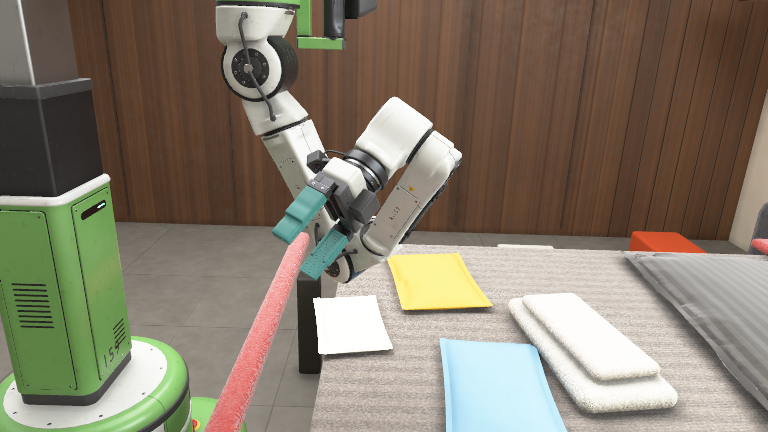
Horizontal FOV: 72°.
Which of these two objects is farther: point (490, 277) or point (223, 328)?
point (223, 328)

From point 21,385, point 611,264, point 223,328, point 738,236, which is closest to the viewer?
point 21,385

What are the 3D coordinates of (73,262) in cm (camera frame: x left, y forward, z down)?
(57.2, 97.7, 8.6)

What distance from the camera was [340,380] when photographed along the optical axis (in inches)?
46.36

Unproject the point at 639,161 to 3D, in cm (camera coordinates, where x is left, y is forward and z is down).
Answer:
(-162.3, 337.2, -34.6)

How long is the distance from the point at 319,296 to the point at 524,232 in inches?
78.59

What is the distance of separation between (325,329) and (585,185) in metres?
2.578

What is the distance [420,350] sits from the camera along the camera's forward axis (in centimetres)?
130.0

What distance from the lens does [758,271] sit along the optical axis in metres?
1.630

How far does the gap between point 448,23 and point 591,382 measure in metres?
2.481

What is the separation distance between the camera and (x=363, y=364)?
48.71 inches

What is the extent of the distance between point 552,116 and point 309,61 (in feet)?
4.998

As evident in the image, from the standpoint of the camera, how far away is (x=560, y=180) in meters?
3.414

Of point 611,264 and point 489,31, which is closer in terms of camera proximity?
point 611,264

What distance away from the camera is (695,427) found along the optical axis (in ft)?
3.509

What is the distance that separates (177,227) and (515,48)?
2.396m

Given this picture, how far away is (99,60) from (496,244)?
2.663 meters

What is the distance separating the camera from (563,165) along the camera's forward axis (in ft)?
11.096

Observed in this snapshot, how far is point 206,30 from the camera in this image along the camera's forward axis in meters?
3.125

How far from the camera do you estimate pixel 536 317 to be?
4.429 feet

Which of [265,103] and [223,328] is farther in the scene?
[223,328]

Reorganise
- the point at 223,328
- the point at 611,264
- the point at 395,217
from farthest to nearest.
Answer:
1. the point at 223,328
2. the point at 611,264
3. the point at 395,217

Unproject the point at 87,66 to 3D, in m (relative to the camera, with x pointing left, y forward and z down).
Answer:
(1.783, 3.193, -0.899)
